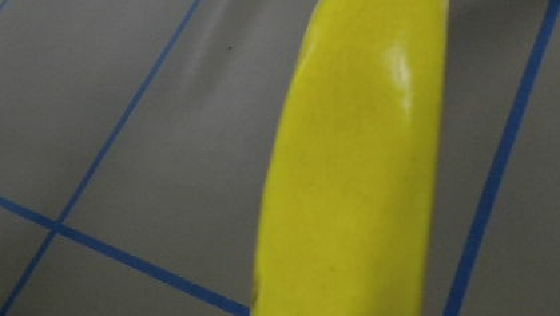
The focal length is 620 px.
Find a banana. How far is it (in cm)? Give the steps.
Pixel: (350, 181)
Endpoints: (264, 191), (430, 210)
Span in pixels = sqrt((430 - 264)^2 + (210 - 191)^2) = 167 px
Real span ≈ 3.7 cm
Distance = focal length * real span / span in pixels = 620 * 3.7 / 167 = 13.7 cm
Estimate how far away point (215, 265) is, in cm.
53.5
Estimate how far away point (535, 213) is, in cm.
43.5
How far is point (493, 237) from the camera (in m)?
0.438
